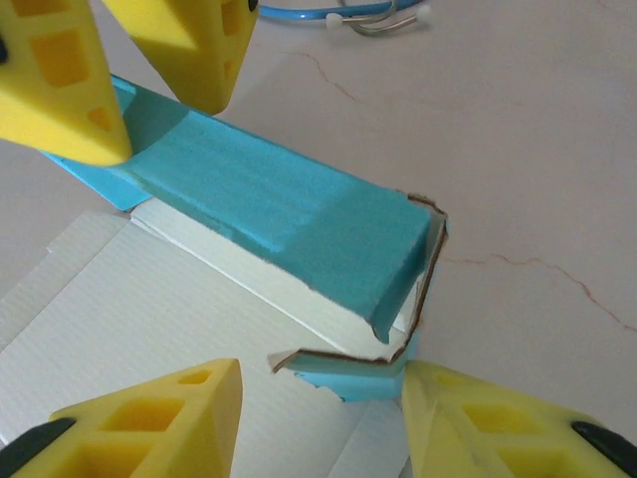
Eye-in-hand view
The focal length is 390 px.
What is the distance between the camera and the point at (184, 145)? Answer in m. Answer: Depth: 0.100 metres.
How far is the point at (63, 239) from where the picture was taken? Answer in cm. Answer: Maybe 25.8 centimetres.
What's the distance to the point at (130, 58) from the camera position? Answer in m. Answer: Depth: 0.351 metres.
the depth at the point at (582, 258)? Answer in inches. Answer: About 8.0 inches from the camera.
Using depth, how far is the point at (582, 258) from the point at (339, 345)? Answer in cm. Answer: Approximately 13.5 centimetres.
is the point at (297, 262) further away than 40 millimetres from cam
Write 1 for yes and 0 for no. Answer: 1
